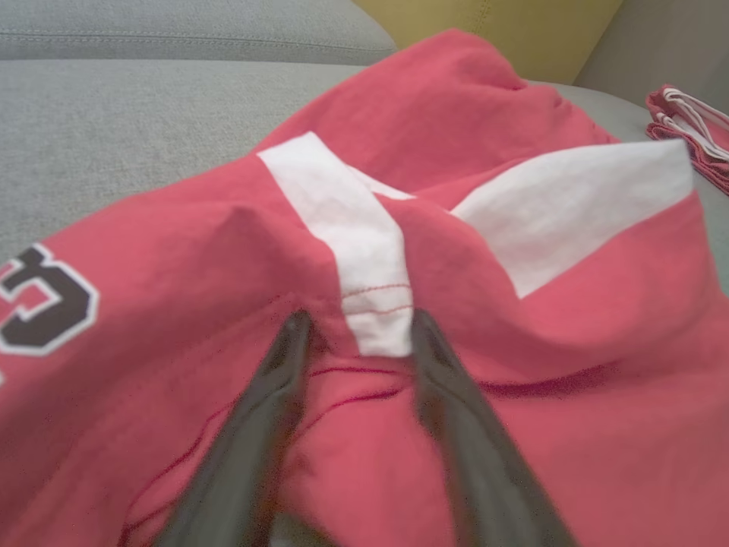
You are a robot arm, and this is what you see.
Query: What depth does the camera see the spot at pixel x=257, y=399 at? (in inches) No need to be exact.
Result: 3in.
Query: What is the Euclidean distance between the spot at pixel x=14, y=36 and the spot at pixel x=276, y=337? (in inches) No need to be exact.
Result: 18in.
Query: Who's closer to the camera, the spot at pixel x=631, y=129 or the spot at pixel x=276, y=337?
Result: The spot at pixel x=276, y=337.
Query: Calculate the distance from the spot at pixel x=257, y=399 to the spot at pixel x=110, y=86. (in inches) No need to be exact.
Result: 9in.
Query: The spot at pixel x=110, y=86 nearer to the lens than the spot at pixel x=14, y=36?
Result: Yes.
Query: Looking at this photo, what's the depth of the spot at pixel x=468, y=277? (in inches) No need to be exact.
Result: 4in.
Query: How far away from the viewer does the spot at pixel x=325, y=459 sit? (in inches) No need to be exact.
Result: 3in.
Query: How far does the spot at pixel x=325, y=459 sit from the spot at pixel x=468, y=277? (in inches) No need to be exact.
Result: 2in.
